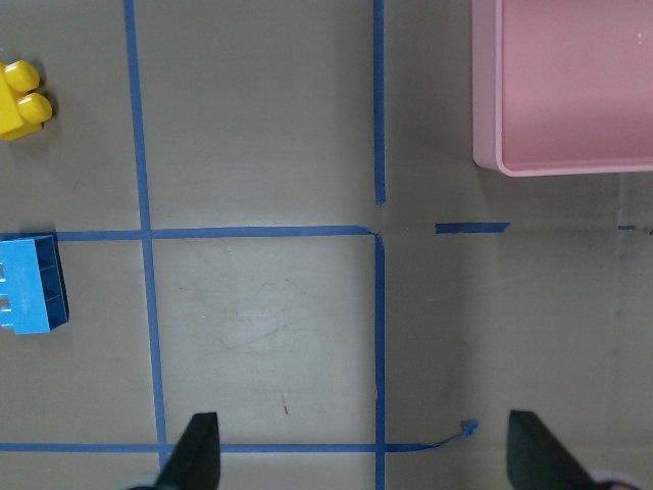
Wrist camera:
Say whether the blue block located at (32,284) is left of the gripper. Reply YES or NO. YES
